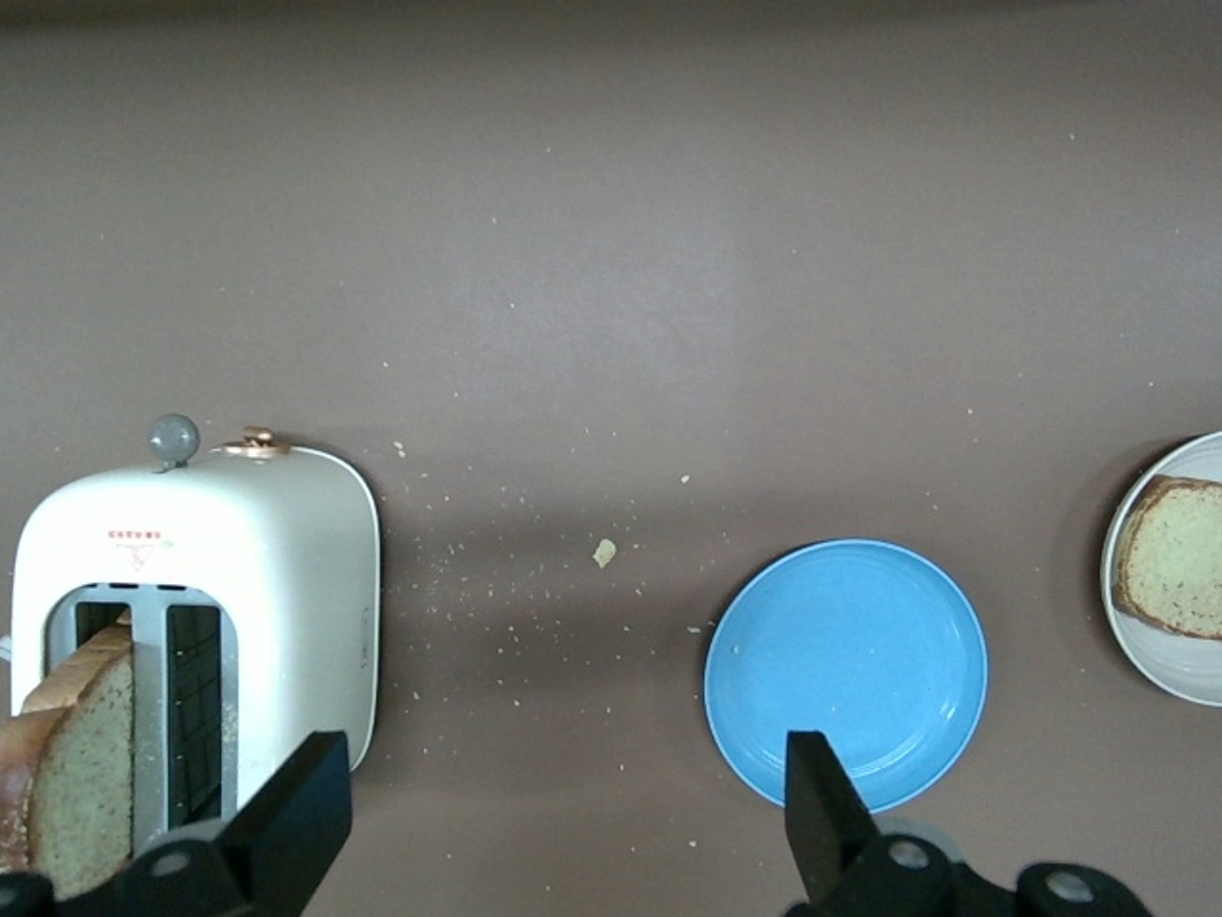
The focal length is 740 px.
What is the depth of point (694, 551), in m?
0.517
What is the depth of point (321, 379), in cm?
49.4
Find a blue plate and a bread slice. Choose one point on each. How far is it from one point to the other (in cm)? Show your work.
Blue plate: at (850, 640), depth ~ 52.2 cm
Bread slice: at (1169, 553), depth ~ 50.8 cm
Offset in the image plane ~ 22.6 cm
Depth offset = 52.2 - 50.8 = 1.4 cm
Straight-line distance = sqrt(offset in the image plane**2 + depth offset**2) = sqrt(22.6**2 + 1.4**2) = 22.6 cm
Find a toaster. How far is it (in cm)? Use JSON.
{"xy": [235, 554], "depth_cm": 34.3}
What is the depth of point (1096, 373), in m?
0.518
